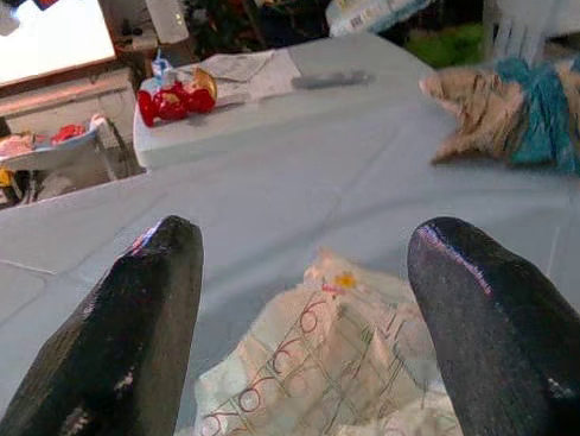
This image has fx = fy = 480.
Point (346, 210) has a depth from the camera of 0.280 m.
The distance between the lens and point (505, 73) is 0.339 m.
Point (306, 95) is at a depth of 1.091 m.
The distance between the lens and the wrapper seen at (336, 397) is 0.148 m.
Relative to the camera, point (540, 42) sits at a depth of 1.254 m.
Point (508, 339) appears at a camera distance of 0.066 m.
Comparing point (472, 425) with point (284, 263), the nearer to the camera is point (472, 425).
